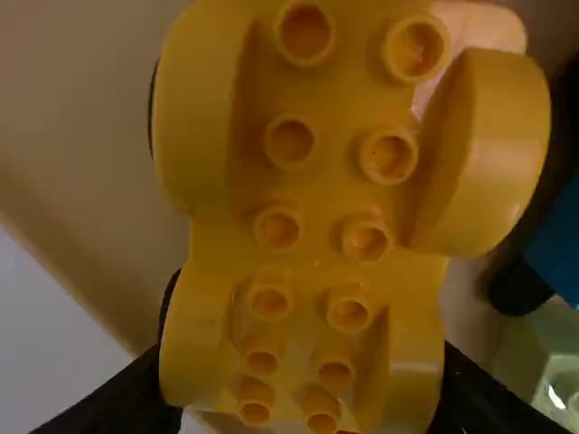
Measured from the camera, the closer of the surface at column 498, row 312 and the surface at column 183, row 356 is the surface at column 183, row 356.
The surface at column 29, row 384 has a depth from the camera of 142mm.
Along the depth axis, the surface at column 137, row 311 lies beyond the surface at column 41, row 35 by 31mm.
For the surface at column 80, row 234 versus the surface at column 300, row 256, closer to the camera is the surface at column 300, row 256.
